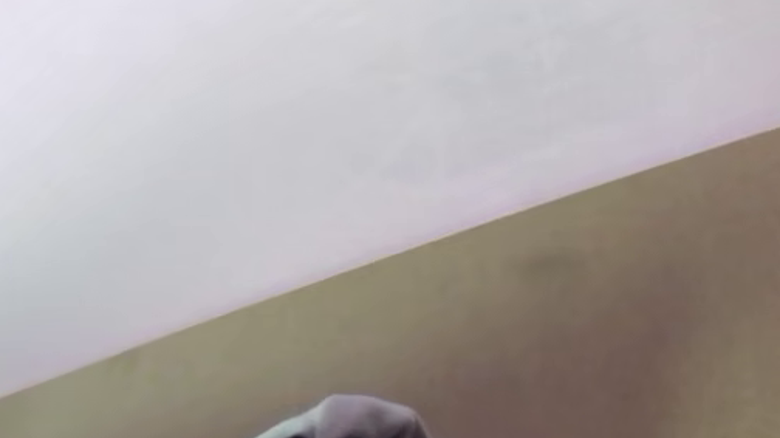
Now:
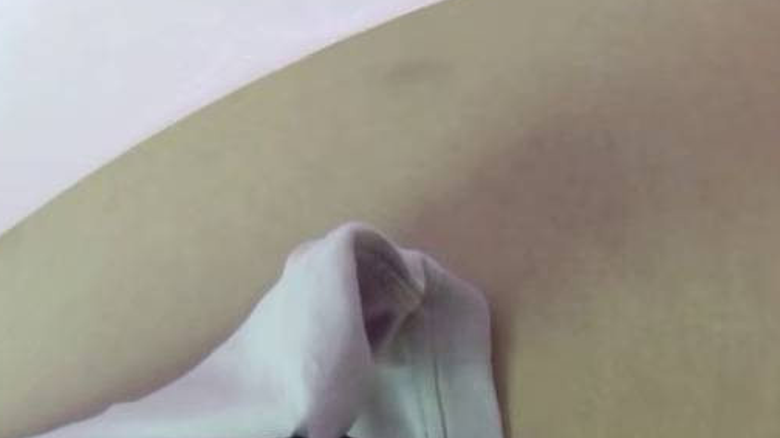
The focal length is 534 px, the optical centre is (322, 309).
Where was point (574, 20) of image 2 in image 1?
[694, 218]
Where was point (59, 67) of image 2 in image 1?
[208, 205]
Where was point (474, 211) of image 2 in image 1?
[592, 403]
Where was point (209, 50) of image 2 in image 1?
[354, 216]
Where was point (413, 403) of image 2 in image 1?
out of view
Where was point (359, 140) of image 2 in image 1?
[491, 325]
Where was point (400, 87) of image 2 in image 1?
[532, 277]
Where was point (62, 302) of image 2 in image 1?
[172, 430]
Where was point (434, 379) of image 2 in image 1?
out of view
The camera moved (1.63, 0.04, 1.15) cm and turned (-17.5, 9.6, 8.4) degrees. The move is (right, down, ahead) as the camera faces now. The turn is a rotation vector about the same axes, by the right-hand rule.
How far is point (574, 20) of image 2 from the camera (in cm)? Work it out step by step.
Match in image 1: (694, 218)
Lens distortion: too large to triangulate
Depth: about 19.6 cm
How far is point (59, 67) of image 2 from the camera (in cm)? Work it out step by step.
Match in image 1: (208, 205)
Lens distortion: too large to triangulate
Depth: about 25.1 cm
